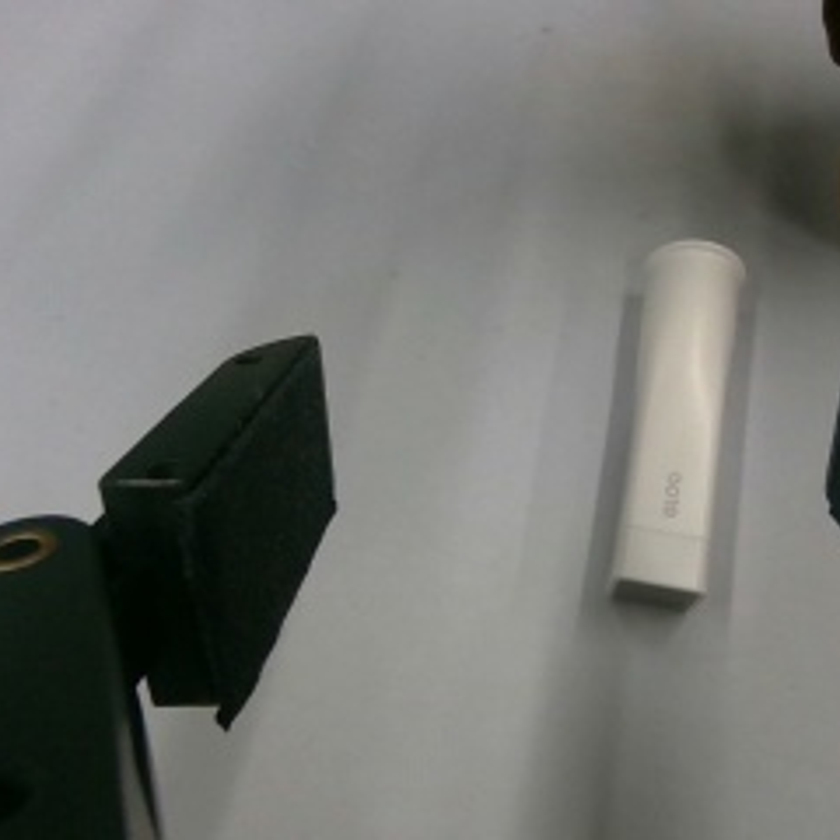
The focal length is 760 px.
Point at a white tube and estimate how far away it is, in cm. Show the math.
Location: (680, 428)
Opposite edges: (635, 417), (718, 426)
Size in the image = √((718 - 635)² + (426 - 417)²) = 83 px
Physical size ≈ 1.9 cm
Depth = focal length · physical size / size in the image = 760 · 1.9 / 83 = 17.4 cm
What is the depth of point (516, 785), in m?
0.16
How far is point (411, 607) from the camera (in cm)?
17.6
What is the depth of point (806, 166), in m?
0.24
